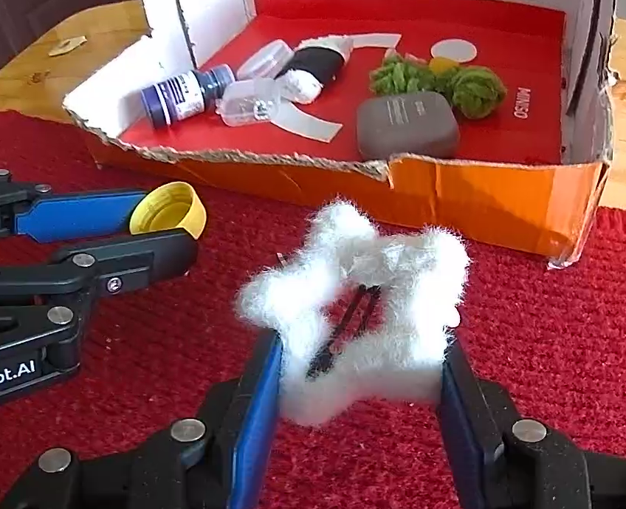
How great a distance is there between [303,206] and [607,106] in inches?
5.63

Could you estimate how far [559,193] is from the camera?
0.138 metres

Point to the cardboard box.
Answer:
(506, 198)

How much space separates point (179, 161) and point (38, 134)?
209mm

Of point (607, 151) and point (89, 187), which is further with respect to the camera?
point (89, 187)

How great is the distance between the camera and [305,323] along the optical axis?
0.396 ft

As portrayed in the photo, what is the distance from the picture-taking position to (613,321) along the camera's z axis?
14.9 cm

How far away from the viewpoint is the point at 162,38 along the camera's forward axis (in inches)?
11.46

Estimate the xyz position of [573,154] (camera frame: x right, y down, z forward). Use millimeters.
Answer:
(129, -49, 197)

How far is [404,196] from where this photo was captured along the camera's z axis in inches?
6.48

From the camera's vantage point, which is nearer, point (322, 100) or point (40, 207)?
point (40, 207)

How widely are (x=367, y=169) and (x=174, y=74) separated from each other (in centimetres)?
23.4

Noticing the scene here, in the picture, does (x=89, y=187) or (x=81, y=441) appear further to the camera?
(x=89, y=187)

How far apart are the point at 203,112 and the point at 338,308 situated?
7.66 inches

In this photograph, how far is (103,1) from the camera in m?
1.336

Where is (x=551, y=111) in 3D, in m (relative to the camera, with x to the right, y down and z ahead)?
(0.136, -0.081, 0.227)

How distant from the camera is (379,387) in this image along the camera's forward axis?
0.107 m

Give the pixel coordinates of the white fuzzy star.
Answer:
(358,316)

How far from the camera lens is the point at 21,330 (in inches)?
3.64
